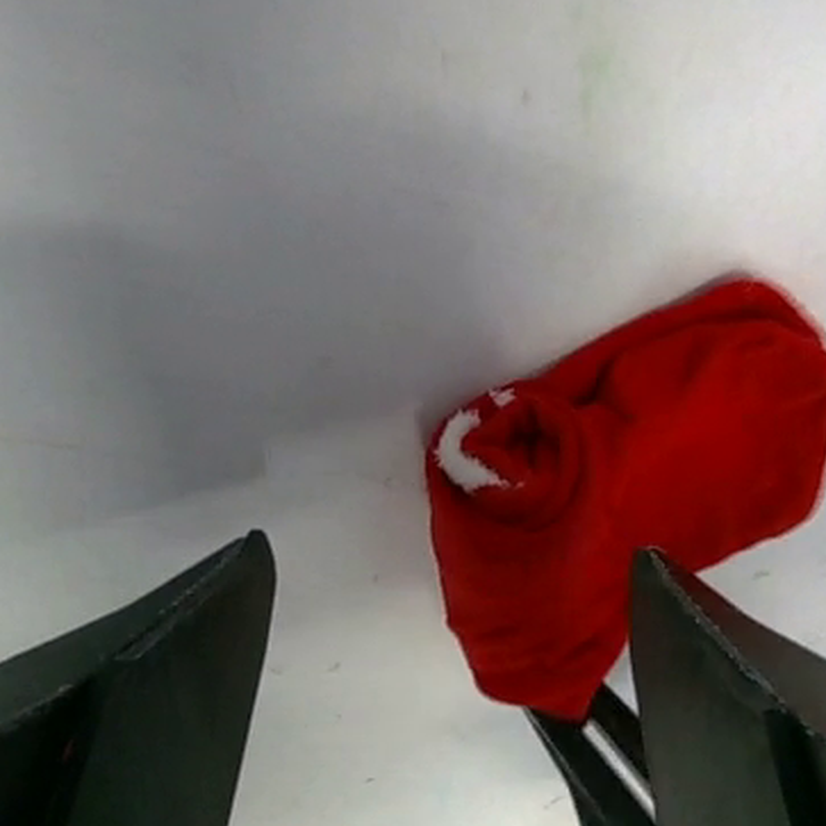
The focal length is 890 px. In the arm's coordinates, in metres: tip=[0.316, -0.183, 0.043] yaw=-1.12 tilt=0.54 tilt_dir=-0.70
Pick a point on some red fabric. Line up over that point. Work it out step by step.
Red fabric: pixel (676, 438)
Spot straight below the gripper: (369, 448)
Gap right in the picture ≈ 0.065 m
Gap up in the picture ≈ -0.010 m
Picture right, in the arm's axes = (cos(yaw), sin(yaw)) = (cos(-1.12), sin(-1.12)) = (0.436, -0.900)
Picture up, in the arm's axes = (-sin(yaw), cos(yaw)) = (0.900, 0.436)
Move = gap right × picture right + gap up × picture up = 0.065 × (0.436, -0.900) + (-0.010) × (0.900, 0.436) = (0.019, -0.063) m
New position = tip + move = (0.316, -0.183) + (0.019, -0.063) = (0.335, -0.246) m
Distance to move = √(0.019² + (-0.063)²) = 0.066 m
Lined up to begin with (within 0.02 m)? 0.066 ≥ 0.02, so no
